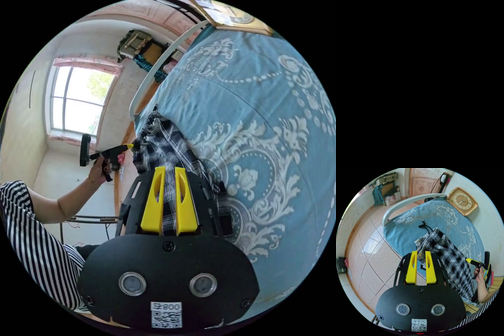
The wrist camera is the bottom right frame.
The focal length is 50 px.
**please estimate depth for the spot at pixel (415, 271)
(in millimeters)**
76

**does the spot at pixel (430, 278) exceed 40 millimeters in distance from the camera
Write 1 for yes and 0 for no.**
1

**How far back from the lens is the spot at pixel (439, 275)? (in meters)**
0.069

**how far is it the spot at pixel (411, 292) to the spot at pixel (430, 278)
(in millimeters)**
33

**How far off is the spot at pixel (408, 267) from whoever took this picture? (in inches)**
3.2

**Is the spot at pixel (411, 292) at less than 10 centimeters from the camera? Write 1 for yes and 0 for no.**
1

